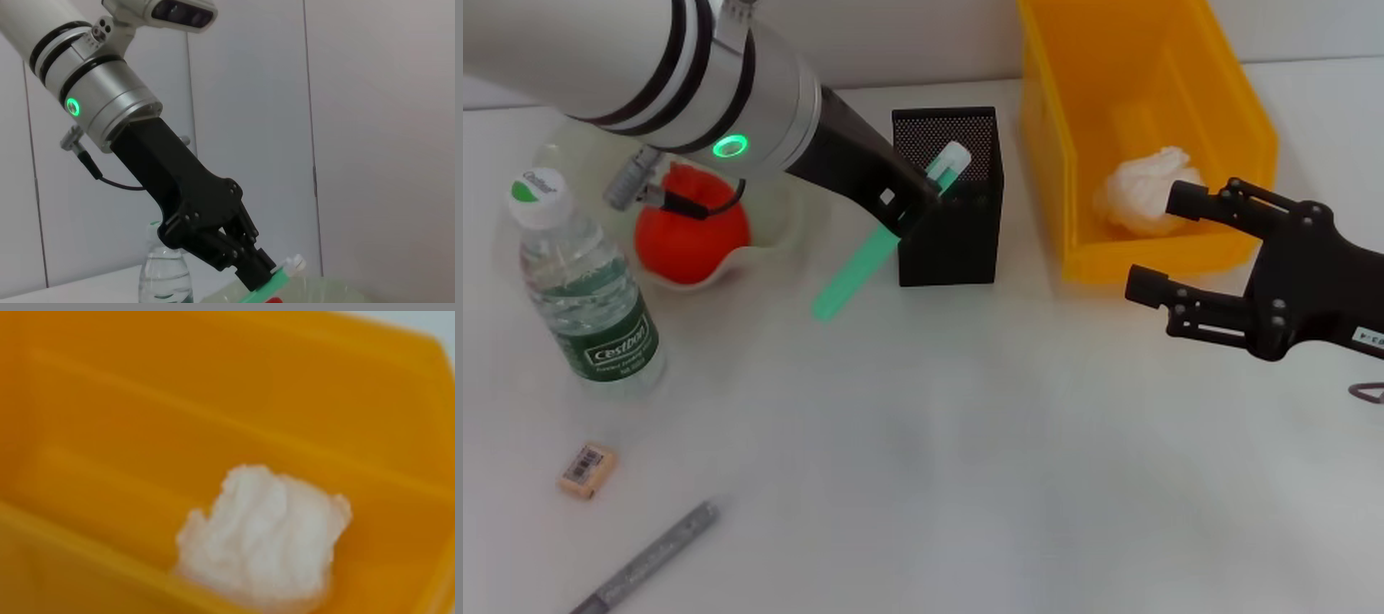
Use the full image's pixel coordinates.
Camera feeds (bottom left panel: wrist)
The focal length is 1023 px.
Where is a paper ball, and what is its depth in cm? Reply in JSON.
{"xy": [263, 547], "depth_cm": 38.3}
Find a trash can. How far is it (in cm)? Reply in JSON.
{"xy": [80, 431], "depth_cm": 47.4}
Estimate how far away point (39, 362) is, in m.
0.456
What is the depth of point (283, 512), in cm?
38.6
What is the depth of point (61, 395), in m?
0.464
